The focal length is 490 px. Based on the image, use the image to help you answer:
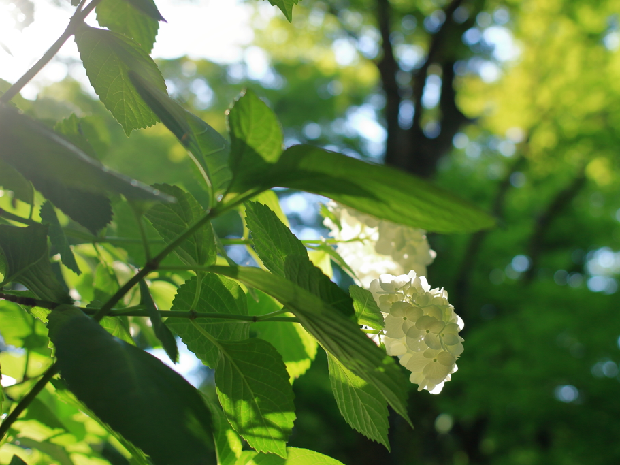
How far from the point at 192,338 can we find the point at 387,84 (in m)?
5.49

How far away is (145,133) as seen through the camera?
6.72m

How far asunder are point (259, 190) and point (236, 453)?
27 centimetres

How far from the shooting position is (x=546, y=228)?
8.63 m

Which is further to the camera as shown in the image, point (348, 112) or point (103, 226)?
point (348, 112)

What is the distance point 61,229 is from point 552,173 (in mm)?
8420

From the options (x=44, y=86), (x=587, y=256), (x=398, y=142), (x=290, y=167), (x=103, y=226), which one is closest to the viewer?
(x=290, y=167)

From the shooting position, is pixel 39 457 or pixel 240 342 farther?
pixel 39 457

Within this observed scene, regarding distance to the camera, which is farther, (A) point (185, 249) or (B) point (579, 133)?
(B) point (579, 133)

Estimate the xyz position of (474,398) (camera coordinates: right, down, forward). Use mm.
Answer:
(2014, 2038, 6027)

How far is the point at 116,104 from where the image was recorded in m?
0.46

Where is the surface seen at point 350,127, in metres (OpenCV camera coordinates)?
(0.69, -1.80, 8.51)

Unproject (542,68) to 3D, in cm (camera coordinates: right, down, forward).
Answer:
(328, -232, 692)

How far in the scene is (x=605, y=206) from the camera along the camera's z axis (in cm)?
842

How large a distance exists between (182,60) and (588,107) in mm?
5846

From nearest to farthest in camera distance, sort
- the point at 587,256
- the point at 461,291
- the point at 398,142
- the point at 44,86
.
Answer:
the point at 44,86, the point at 398,142, the point at 461,291, the point at 587,256

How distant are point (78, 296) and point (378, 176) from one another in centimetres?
72

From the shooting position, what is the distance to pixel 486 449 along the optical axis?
8.92m

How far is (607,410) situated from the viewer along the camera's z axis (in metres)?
5.91

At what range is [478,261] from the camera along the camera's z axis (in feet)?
27.5

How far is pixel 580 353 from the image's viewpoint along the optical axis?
628 centimetres

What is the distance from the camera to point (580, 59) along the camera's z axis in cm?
641

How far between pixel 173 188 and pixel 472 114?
28.3ft
